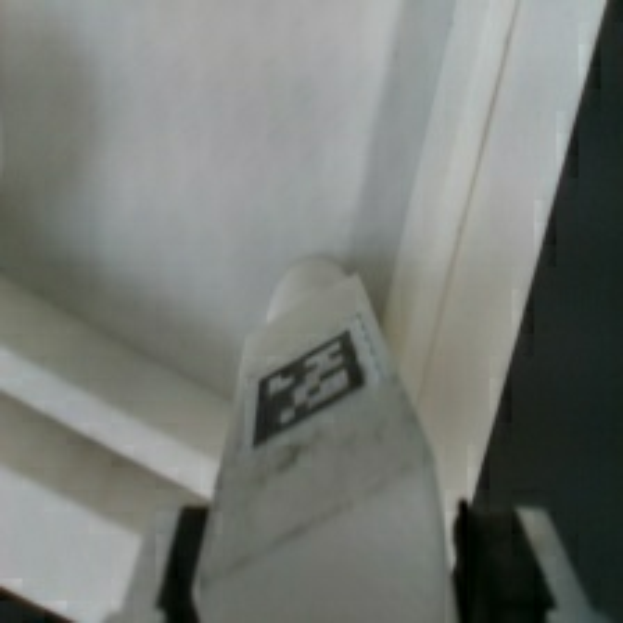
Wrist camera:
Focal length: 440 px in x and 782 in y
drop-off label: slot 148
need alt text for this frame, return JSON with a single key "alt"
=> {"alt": "Wrist camera view of a tapered white part with a black-and-white marker, held over a white surface with raised edges"}
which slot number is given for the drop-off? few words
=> Slot 148
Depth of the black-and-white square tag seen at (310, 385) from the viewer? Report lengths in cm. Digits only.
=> 8.5
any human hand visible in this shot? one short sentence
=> No, there's no human hand in view.
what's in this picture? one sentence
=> A blurry close-up of a gripper holding a tapered white part with a black-and-white marker on it, its narrow end near the corner of a white piece with raised edges.
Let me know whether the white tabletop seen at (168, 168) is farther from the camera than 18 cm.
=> No
